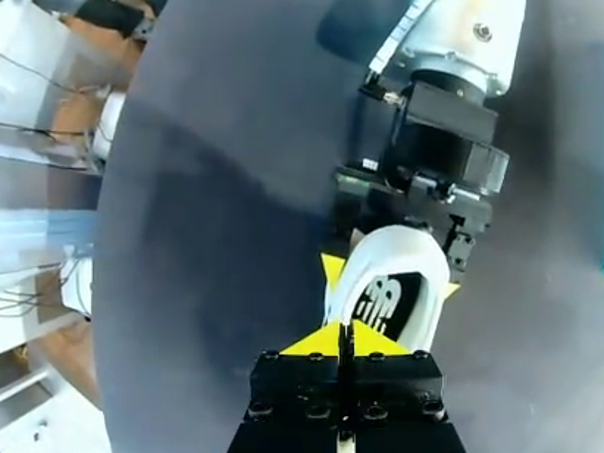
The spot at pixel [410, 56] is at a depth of 19.7 cm.
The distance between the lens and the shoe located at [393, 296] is 24.5 cm.
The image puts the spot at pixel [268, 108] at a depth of 29.9 cm.
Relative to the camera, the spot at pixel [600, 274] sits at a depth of 25.0 cm.
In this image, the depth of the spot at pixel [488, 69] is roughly 16.4 cm.
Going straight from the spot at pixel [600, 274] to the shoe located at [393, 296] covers 29.6 cm.
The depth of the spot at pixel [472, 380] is 28.1 cm.
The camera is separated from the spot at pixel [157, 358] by 33.2 cm.
